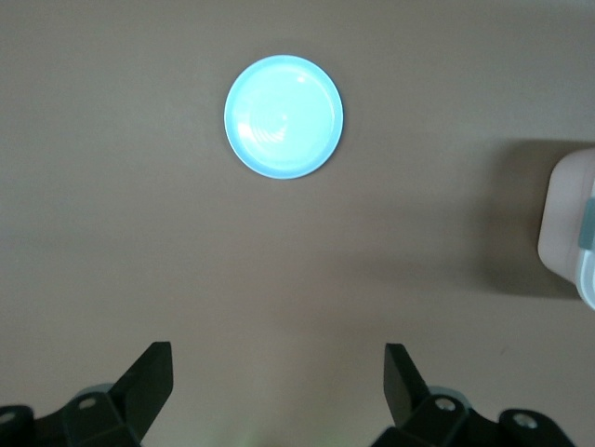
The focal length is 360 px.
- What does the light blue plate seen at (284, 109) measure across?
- 18.5 cm.
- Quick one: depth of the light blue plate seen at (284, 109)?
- 57.0 cm.
